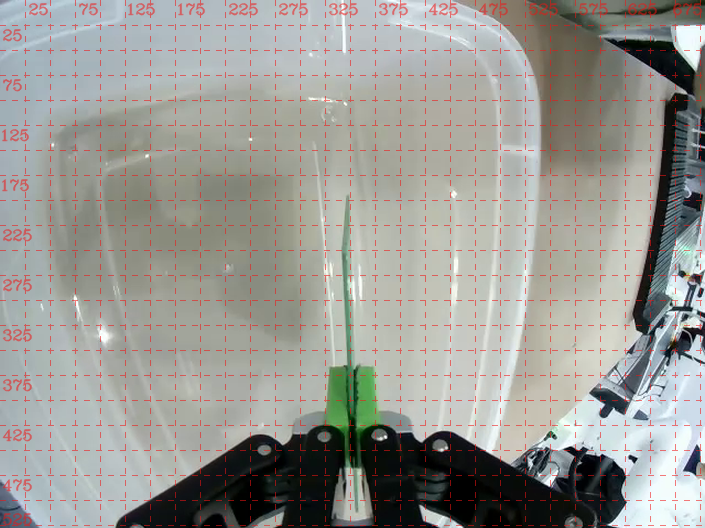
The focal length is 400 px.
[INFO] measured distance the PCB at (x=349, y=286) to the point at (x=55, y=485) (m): 0.23
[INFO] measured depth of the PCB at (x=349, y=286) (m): 0.24
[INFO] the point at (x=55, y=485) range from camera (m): 0.17
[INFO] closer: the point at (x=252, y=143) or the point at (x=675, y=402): point at (x=252, y=143)
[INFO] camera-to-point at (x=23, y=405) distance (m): 0.15
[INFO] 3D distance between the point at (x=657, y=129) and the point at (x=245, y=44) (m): 0.67
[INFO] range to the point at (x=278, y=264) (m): 0.21
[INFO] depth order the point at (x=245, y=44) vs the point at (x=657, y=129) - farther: point at (x=657, y=129)
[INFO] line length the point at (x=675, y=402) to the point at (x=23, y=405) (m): 2.47
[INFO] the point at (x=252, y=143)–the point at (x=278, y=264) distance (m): 0.07
